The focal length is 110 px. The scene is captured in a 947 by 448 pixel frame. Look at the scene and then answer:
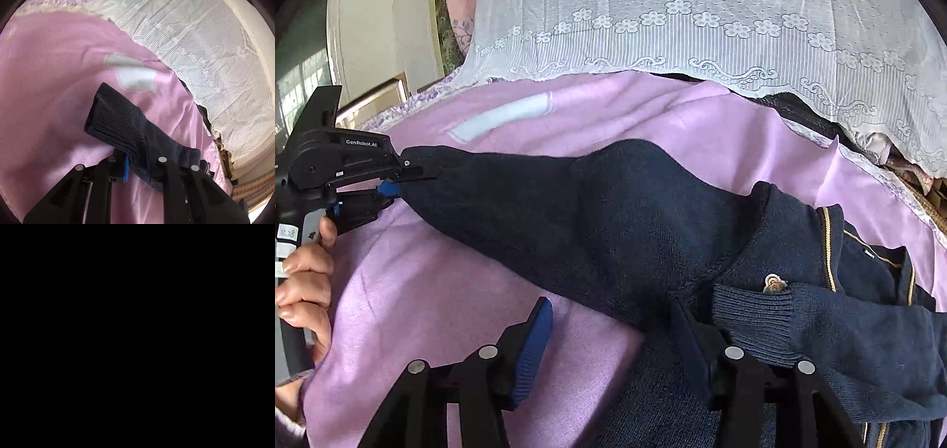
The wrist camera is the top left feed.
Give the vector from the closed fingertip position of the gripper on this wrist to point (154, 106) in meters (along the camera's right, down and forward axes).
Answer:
(0.032, -0.047, 0.060)

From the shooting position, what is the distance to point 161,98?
0.798ft

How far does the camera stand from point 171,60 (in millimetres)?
430

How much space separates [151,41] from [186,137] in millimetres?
413

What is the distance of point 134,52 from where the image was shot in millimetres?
270

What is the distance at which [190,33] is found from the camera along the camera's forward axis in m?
0.339

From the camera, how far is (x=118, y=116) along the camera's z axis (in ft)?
0.296

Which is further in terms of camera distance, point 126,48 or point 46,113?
point 126,48

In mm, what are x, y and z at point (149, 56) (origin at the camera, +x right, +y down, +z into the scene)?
(45, -196, 333)

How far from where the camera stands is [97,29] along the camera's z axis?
0.626 ft

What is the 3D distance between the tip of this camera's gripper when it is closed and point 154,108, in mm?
80

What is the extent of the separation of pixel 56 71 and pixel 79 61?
0.128 feet

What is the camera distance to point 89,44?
14.9cm

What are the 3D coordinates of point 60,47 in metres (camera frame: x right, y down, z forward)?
(-0.111, -0.097, 0.103)

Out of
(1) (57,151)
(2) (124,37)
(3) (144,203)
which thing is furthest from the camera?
(2) (124,37)

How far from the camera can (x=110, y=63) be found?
0.158 m

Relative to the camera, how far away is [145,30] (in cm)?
36.8

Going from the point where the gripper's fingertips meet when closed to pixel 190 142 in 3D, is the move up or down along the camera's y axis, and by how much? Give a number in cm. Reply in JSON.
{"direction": "down", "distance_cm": 4.0}

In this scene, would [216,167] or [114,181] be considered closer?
[114,181]

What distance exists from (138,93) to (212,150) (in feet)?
1.711

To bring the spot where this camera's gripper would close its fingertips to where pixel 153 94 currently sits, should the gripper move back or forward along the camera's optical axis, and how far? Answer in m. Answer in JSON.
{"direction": "forward", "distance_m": 0.083}

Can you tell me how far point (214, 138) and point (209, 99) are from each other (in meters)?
0.289

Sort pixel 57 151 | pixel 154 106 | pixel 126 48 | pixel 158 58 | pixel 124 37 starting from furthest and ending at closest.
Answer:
1. pixel 158 58
2. pixel 124 37
3. pixel 126 48
4. pixel 154 106
5. pixel 57 151

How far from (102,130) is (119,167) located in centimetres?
3.0

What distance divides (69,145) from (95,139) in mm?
27

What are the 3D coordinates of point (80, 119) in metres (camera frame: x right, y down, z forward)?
(-0.053, 0.006, 0.091)

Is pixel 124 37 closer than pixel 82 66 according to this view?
No
